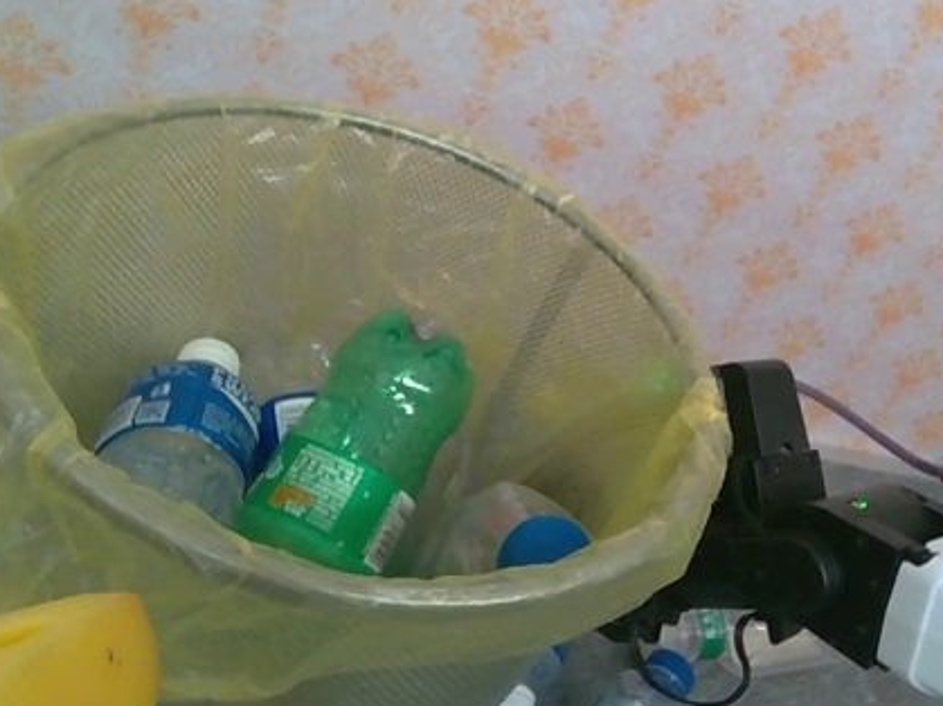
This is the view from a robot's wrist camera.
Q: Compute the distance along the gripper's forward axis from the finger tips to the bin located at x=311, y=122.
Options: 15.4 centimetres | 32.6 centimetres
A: 32.6 centimetres
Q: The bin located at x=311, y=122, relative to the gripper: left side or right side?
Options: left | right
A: left
